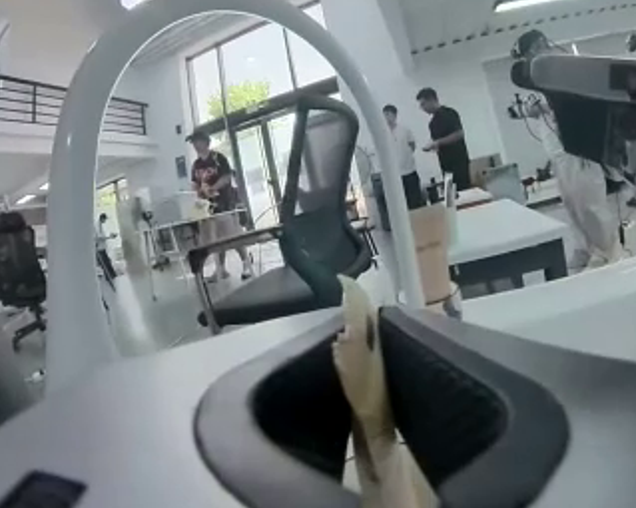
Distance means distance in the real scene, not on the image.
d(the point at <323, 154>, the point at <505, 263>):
0.62 meters
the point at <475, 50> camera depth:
3.19 meters
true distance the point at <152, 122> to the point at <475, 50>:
6.22 meters
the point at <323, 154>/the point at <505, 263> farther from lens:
the point at <323, 154>
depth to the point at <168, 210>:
2.71 meters
